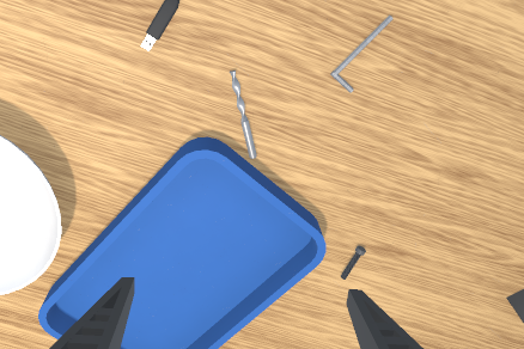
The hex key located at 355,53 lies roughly 27.0 cm from the fingertips.
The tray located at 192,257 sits 31.2 cm from the gripper's fingertips.
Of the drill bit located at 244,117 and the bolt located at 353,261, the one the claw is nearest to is the drill bit.
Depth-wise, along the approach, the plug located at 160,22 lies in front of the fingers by 23.7 cm.
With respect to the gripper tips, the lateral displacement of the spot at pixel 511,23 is 22.3 cm to the right.
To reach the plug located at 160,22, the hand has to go left.
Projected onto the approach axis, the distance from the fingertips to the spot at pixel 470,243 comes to 26.6 cm.
